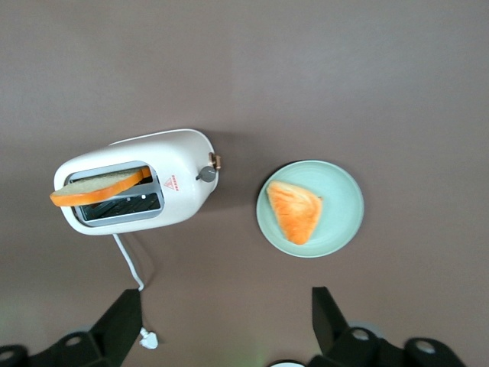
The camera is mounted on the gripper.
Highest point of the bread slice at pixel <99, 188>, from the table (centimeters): 23.3
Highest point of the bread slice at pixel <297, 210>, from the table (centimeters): 4.7
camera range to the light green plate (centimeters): 57.7
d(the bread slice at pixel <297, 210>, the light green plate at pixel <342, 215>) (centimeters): 10.3
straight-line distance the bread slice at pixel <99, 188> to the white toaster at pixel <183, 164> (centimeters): 11.4
